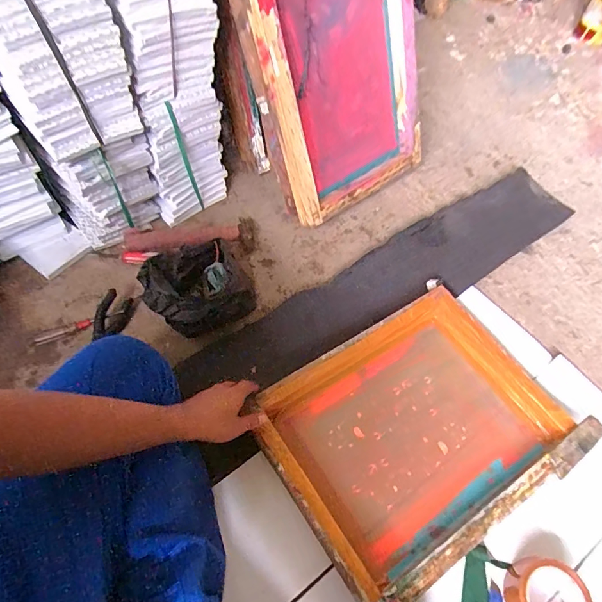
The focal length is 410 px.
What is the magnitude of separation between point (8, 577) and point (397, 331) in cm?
65.8

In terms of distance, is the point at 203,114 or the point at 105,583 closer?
the point at 105,583

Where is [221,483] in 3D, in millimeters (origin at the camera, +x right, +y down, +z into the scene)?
(-124, 285, 609)

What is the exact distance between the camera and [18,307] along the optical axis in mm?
758

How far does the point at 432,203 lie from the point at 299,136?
0.367m

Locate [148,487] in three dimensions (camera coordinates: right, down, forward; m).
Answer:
(-0.200, 0.244, 0.510)

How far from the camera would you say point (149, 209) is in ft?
2.905

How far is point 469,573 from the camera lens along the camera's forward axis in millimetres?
570

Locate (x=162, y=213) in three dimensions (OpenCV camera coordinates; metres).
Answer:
(-0.297, -0.182, 0.899)

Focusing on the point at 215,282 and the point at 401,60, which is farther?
the point at 401,60

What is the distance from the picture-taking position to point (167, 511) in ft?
1.686

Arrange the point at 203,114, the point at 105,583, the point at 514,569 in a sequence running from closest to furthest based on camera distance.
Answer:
the point at 105,583 < the point at 514,569 < the point at 203,114

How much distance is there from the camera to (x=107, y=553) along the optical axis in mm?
458

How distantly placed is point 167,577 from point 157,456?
0.486 ft

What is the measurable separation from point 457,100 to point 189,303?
990 millimetres

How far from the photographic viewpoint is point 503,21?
140.5cm

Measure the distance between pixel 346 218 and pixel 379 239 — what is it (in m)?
0.094

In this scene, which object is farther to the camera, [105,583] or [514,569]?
[514,569]

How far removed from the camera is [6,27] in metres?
0.542

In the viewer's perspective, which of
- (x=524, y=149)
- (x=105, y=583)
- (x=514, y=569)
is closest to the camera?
(x=105, y=583)

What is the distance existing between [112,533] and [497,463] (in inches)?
22.87

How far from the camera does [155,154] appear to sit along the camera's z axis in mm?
803

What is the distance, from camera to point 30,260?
2.723 feet
